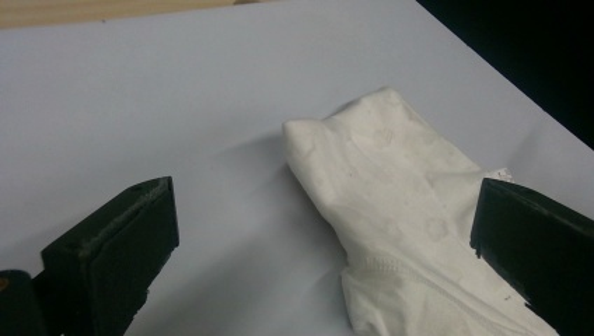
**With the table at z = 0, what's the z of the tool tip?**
I'd estimate 5.8 cm.

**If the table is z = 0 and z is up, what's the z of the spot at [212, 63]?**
It's 0.0 cm up.

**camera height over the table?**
The camera is at 14.7 cm.

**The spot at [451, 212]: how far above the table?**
Its height is 1.6 cm.

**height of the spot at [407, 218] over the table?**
Its height is 1.6 cm.

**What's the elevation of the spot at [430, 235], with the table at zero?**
It's 1.7 cm up.

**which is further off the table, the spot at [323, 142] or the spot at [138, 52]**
It's the spot at [323, 142].

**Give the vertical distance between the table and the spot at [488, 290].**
Its height is 1.7 cm.

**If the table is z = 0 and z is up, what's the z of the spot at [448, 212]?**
It's 1.6 cm up.

